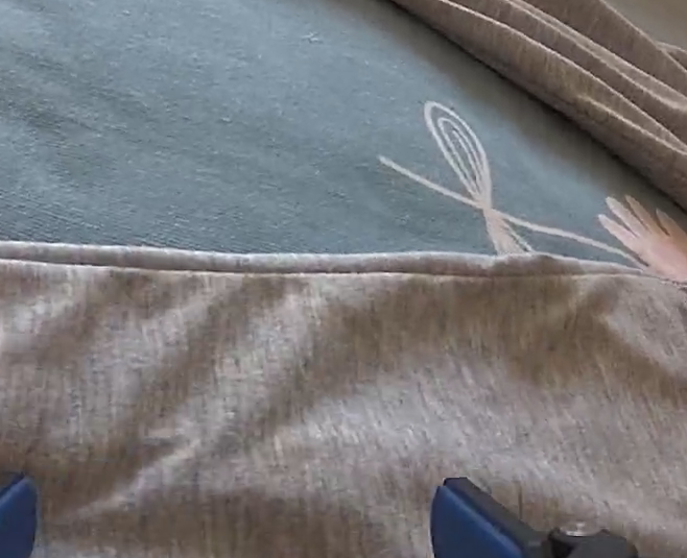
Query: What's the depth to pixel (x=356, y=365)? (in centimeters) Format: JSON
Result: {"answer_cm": 20.3}
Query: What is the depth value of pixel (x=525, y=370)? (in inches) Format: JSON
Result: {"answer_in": 9.4}
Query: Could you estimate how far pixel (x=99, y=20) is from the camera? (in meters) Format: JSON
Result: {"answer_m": 0.259}
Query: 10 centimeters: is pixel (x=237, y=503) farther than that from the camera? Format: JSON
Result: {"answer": true}
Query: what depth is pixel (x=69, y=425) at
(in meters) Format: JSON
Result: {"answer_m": 0.153}
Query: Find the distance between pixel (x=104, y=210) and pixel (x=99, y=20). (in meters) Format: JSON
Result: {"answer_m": 0.094}
